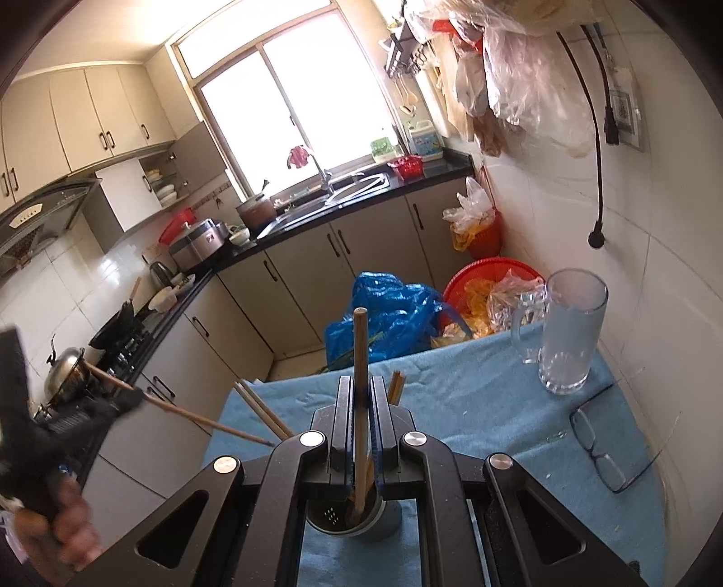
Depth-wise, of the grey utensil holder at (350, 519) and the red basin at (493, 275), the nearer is the grey utensil holder.
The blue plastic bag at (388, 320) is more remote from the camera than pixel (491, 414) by 337 millimetres.
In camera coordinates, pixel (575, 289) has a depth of 242 millimetres.
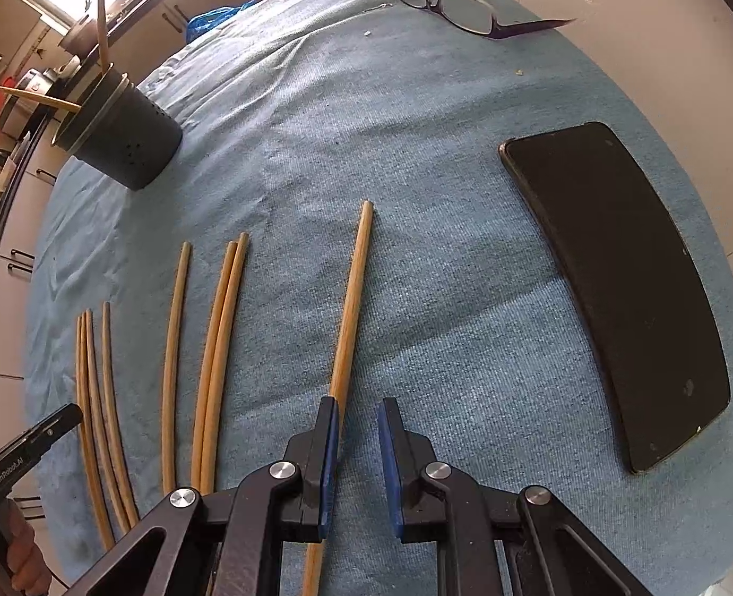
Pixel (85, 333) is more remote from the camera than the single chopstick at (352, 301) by 63 millimetres.
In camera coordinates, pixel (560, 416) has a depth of 108 millimetres.
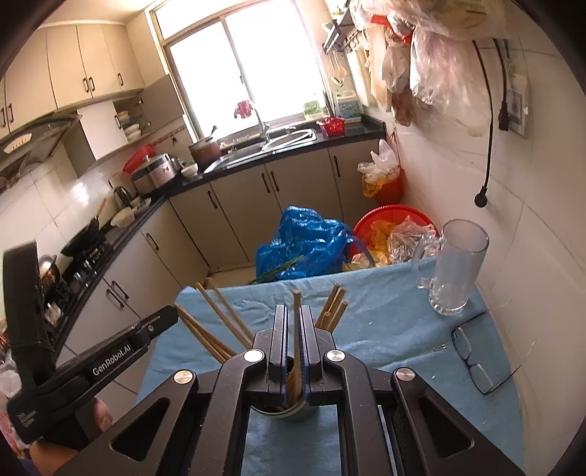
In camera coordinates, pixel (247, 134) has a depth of 1652 millimetres.
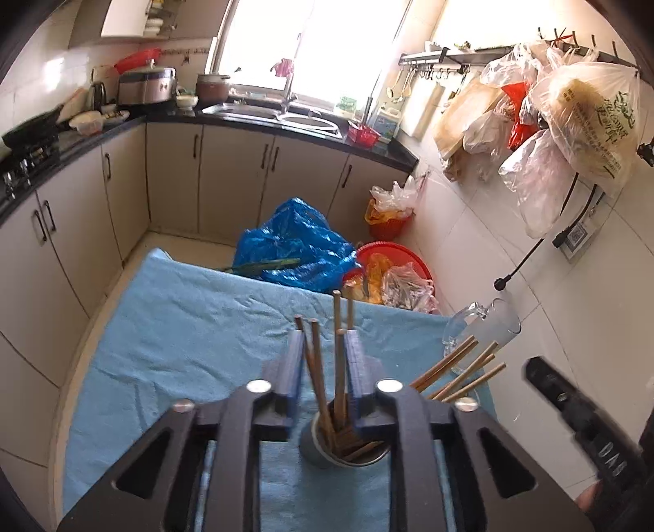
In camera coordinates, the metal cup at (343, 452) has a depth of 199 millimetres.
